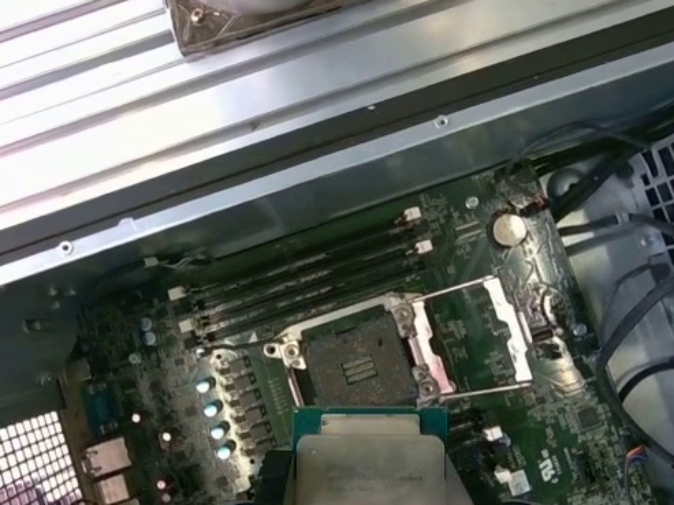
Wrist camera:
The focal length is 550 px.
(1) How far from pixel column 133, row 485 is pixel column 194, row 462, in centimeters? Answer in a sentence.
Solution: As the crow flies, pixel column 194, row 462 to pixel column 133, row 485 is 3.6 cm.
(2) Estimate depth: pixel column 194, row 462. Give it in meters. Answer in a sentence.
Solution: Along the camera's viewing axis, pixel column 194, row 462 is 0.323 m out.
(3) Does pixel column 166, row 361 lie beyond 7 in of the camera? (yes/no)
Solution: Yes.
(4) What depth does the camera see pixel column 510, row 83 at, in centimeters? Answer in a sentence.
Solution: Pixel column 510, row 83 appears at a camera distance of 19.0 cm.
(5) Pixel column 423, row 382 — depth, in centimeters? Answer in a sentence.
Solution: The camera is separated from pixel column 423, row 382 by 32.0 cm.
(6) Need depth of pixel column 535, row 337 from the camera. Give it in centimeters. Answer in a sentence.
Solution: The camera sees pixel column 535, row 337 at a depth of 32.0 cm.
